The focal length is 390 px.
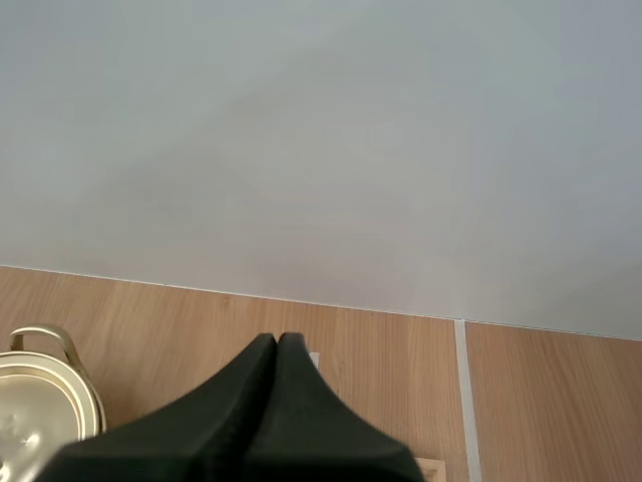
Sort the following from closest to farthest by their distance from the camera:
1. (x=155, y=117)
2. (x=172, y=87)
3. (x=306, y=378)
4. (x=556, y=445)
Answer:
1. (x=306, y=378)
2. (x=172, y=87)
3. (x=155, y=117)
4. (x=556, y=445)

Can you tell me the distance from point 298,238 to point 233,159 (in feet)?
0.34

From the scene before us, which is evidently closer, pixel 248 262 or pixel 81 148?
pixel 81 148

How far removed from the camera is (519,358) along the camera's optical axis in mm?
430

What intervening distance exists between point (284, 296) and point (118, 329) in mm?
189

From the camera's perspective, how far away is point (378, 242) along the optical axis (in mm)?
347

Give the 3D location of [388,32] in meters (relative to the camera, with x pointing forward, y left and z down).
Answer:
(0.195, -0.033, -0.107)

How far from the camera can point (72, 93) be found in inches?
9.73

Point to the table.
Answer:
(381, 351)

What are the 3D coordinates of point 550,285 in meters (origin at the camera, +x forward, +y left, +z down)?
(0.376, -0.221, 0.040)

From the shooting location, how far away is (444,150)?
0.25 m

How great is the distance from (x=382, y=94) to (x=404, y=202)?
0.10 meters

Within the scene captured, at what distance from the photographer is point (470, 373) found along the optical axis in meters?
0.42

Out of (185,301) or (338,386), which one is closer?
(338,386)

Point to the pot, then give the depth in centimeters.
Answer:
(40,407), 32.1 centimeters

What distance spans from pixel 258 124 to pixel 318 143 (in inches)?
1.62

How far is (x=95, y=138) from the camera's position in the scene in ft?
0.91

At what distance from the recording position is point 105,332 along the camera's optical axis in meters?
0.43

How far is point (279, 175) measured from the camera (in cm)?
29.0
